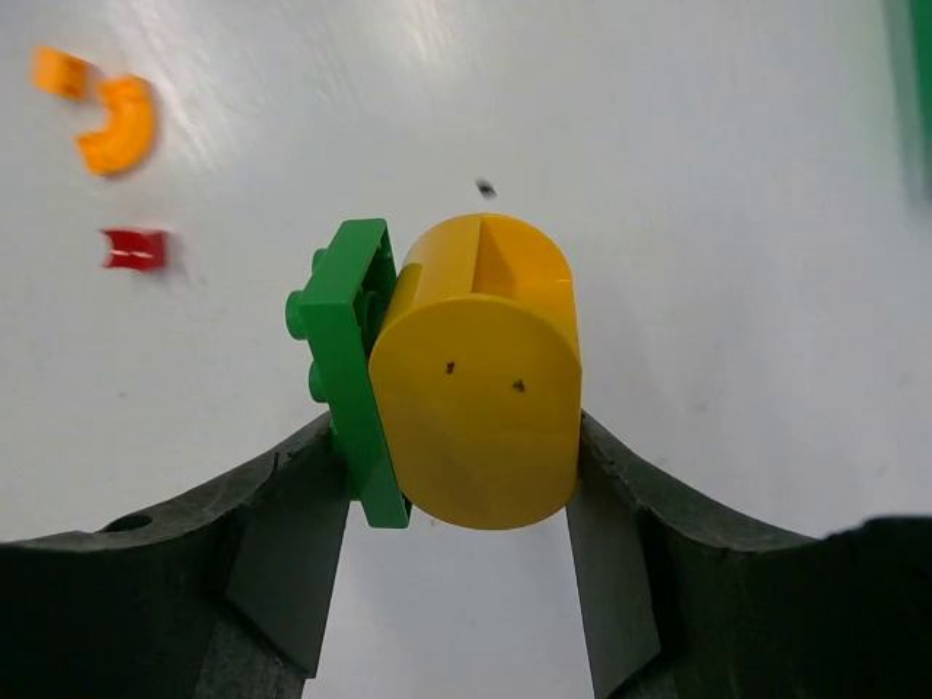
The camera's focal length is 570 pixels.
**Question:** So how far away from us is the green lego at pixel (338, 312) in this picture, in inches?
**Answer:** roughly 3.8 inches

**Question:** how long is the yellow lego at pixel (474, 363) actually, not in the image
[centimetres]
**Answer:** roughly 7.0 centimetres

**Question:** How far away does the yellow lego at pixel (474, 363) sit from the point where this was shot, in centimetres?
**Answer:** roughly 10.1 centimetres

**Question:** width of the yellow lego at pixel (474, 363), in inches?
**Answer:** roughly 1.5 inches

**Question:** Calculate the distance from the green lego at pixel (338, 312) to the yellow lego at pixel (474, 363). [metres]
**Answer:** roughly 0.025 metres

